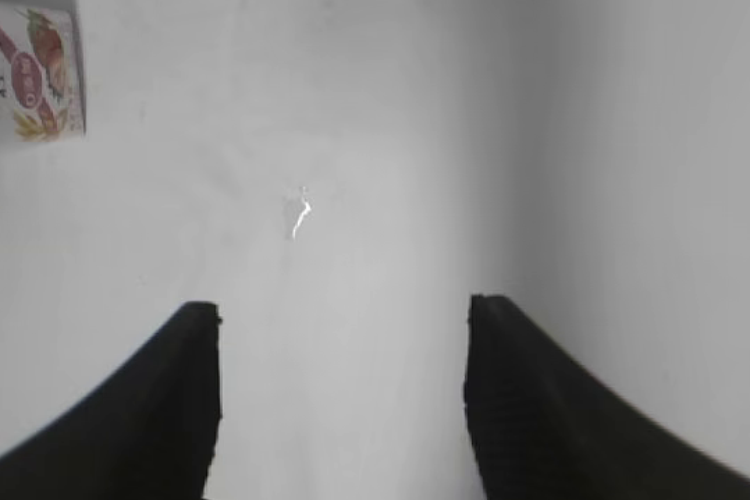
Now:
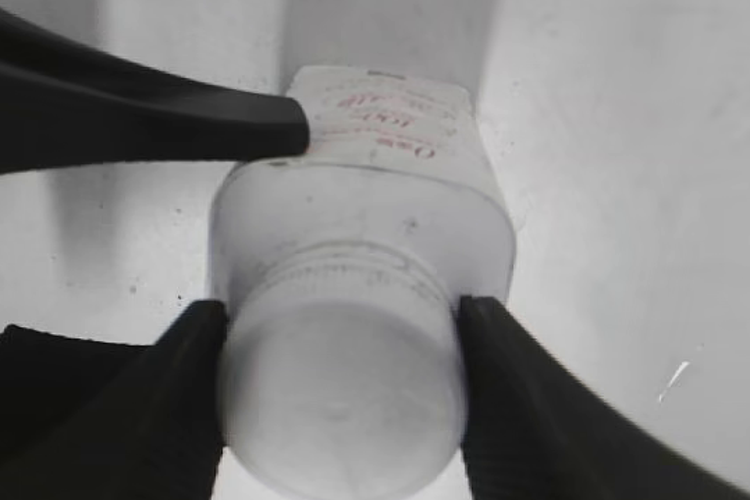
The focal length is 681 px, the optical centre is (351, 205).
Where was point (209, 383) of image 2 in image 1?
on the gripper
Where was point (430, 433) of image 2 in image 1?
out of view
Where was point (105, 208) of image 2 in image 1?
out of view
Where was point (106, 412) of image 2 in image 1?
on the gripper
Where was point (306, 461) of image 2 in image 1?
out of view
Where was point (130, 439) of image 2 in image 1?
on the gripper
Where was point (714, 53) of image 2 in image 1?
out of view
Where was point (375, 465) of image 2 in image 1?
out of view
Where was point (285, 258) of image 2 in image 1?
out of view
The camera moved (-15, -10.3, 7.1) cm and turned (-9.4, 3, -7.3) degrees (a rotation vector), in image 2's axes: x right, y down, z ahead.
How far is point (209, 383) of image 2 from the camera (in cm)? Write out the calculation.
In image 1: it moves with the camera, so can't triangulate
Estimated depth ≈ 10.2 cm
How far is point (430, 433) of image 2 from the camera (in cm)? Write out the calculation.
In image 1: out of view, so can't triangulate
Estimated depth ≈ 9.8 cm
